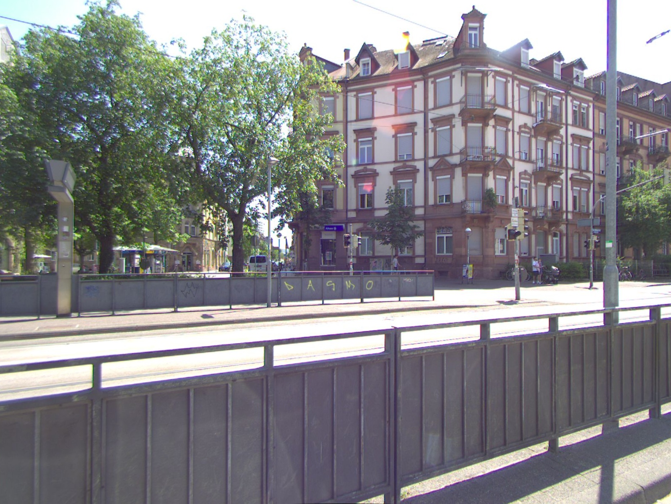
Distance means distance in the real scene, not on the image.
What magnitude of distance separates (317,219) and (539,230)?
18.6 m

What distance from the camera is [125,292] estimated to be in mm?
10331

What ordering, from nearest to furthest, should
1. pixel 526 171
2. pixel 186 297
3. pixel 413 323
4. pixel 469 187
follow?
pixel 413 323 < pixel 186 297 < pixel 469 187 < pixel 526 171

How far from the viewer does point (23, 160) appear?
18141 mm

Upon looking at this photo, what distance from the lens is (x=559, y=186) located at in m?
34.8

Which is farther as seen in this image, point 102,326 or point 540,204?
point 540,204

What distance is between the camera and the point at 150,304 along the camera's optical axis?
34.9 feet

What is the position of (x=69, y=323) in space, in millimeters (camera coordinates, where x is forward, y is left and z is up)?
(8355, 5283, -1373)

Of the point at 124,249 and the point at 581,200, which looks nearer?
the point at 581,200

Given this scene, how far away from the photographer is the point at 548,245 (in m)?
34.1

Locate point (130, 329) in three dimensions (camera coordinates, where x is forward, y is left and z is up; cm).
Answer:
(856, 420, -152)

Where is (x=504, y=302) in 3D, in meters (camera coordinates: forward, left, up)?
(13.60, -5.65, -1.60)

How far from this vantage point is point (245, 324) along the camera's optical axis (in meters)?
9.23

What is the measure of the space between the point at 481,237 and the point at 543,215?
19.9 ft

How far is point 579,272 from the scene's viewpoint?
3142 centimetres

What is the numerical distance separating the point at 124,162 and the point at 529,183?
2917cm

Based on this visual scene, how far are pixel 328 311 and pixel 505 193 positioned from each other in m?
25.2

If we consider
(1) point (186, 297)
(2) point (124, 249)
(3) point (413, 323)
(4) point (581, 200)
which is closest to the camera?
(3) point (413, 323)

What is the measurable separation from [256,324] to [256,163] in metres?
11.9

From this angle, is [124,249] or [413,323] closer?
[413,323]

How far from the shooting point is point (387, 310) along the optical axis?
37.6 feet

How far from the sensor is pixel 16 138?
16411mm

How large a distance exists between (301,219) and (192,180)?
638 inches
